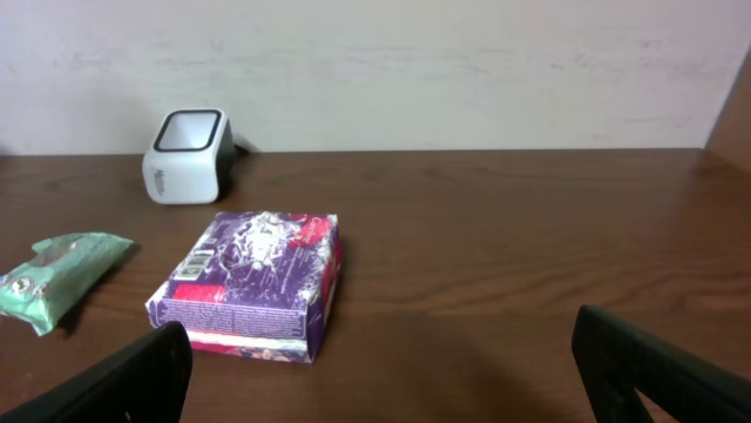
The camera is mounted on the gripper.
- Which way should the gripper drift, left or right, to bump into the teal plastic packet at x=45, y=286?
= left
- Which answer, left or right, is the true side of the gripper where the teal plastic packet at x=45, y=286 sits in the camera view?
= left
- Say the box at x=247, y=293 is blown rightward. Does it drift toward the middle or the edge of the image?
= the middle
